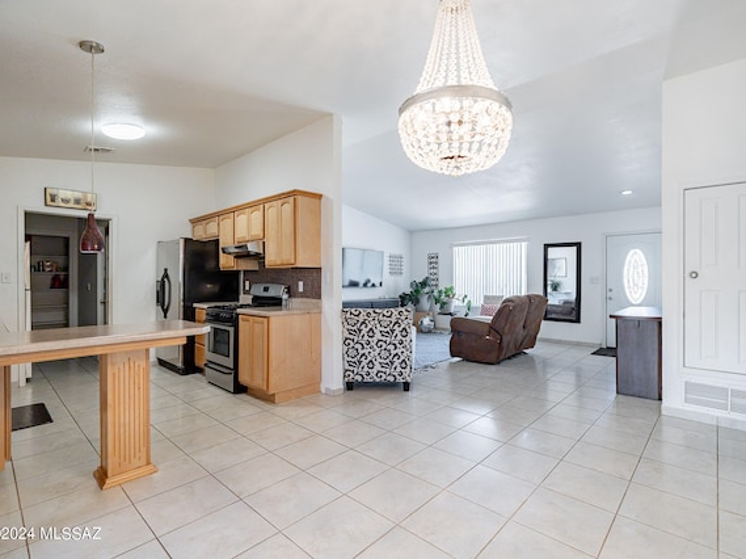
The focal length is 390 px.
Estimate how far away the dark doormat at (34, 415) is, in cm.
340.0
